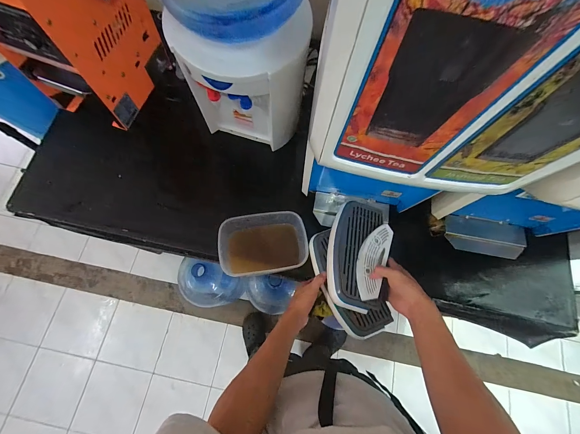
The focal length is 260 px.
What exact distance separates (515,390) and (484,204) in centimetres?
131.1

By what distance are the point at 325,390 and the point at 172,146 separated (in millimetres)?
819

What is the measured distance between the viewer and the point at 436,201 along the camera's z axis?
0.68m

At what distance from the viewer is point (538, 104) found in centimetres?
20.7

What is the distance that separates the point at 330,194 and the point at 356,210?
0.341 feet

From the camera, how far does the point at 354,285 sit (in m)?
0.55

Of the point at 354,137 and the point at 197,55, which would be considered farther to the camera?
the point at 197,55

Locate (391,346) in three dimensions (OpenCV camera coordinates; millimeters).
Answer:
(529, 680, 1335)

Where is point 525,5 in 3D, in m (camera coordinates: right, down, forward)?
(0.137, -0.123, 0.149)

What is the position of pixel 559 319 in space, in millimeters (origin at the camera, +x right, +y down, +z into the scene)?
(676, 258, 641)

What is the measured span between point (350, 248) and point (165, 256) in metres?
1.20

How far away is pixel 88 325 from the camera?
1362mm

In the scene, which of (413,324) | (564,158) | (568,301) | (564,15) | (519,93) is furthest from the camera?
(568,301)

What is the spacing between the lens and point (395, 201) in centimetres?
69.3

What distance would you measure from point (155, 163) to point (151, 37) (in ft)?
1.12

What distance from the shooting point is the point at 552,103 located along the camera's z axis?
0.21 metres

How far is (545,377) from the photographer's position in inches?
52.71

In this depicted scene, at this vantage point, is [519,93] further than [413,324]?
No

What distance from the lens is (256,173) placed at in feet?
3.38

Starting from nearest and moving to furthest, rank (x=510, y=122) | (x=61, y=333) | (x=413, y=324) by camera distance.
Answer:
(x=510, y=122) < (x=413, y=324) < (x=61, y=333)

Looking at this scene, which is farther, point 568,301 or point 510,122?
point 568,301

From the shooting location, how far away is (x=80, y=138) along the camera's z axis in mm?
716

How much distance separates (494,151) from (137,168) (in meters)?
0.86
